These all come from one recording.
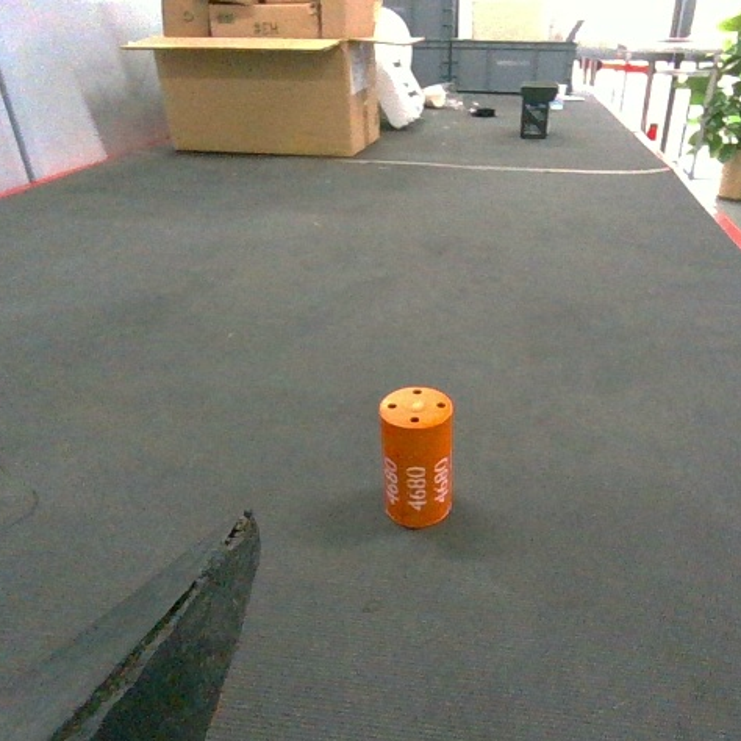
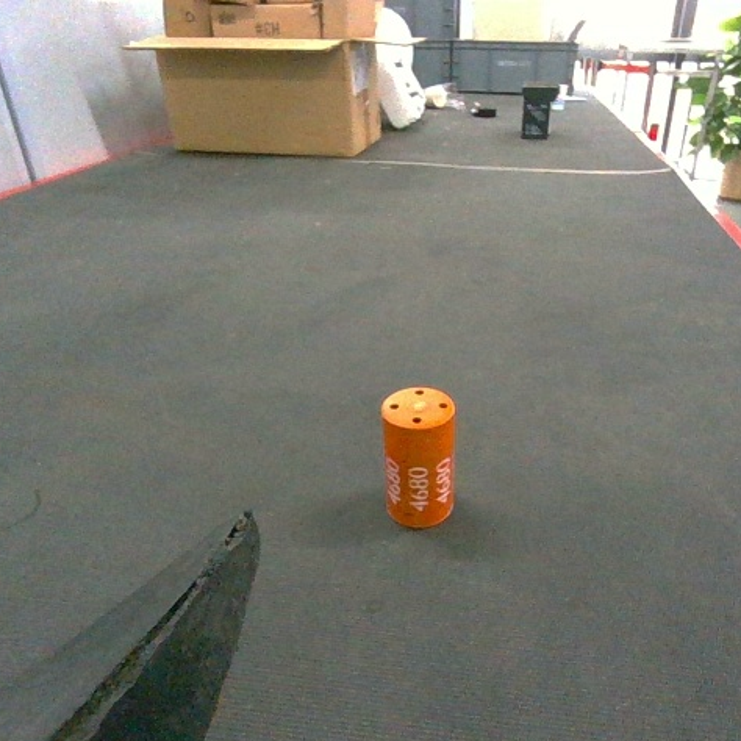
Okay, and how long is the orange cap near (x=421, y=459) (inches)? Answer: 3.6 in
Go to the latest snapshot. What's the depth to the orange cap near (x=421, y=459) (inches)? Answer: 14.7 in
